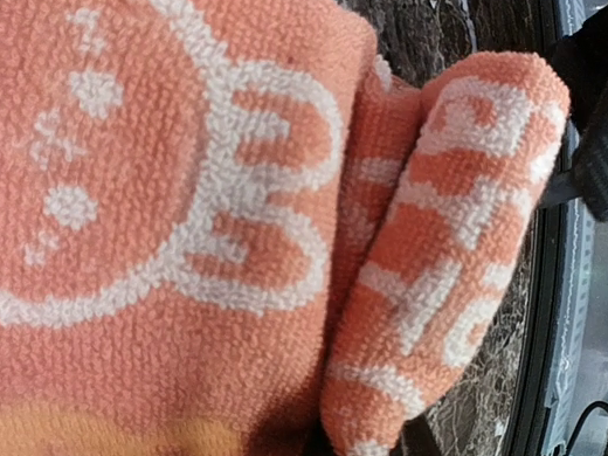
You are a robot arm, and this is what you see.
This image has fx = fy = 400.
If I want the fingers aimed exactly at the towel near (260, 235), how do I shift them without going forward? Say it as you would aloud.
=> left: two centimetres, then up: six centimetres
